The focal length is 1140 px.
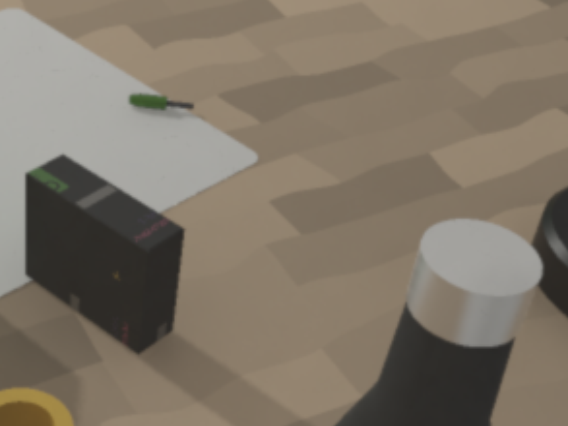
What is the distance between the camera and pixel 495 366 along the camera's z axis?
29.9 centimetres

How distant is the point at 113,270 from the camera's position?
551 mm

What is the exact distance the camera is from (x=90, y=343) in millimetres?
572

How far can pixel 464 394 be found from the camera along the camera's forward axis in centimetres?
30.1

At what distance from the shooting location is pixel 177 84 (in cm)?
78.5

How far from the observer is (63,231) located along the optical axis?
22.22 inches
